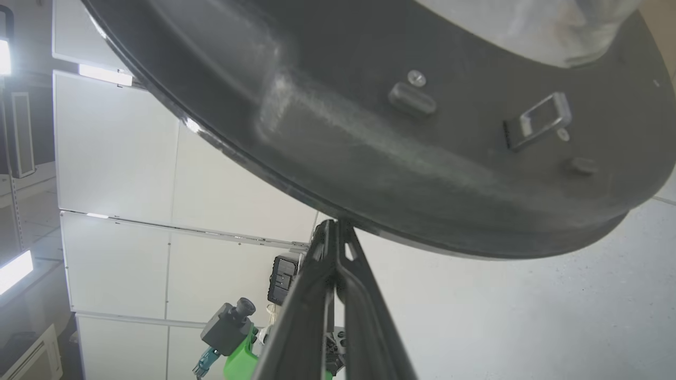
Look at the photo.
more distant: the spot at (x=428, y=307) or the spot at (x=470, y=350) ... the spot at (x=428, y=307)
estimated 3D distance, the spot at (x=566, y=333) to the spot at (x=428, y=307) ... 35 cm
estimated depth of the spot at (x=404, y=270) ... 86 cm
viewer distance to the spot at (x=615, y=330) ... 37 cm
depth at the spot at (x=404, y=297) ... 82 cm
